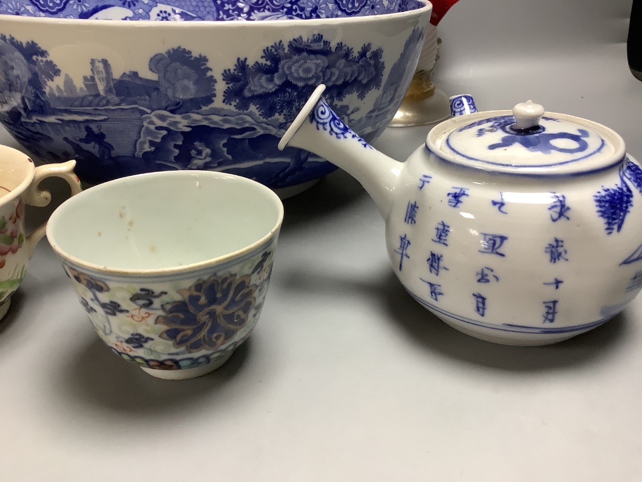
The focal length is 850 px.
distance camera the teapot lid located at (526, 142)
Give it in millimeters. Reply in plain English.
Roughly 324 millimetres from the viewpoint.
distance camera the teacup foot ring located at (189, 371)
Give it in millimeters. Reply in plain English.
Roughly 330 millimetres from the viewpoint.
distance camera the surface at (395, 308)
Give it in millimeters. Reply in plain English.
Roughly 371 millimetres from the viewpoint.
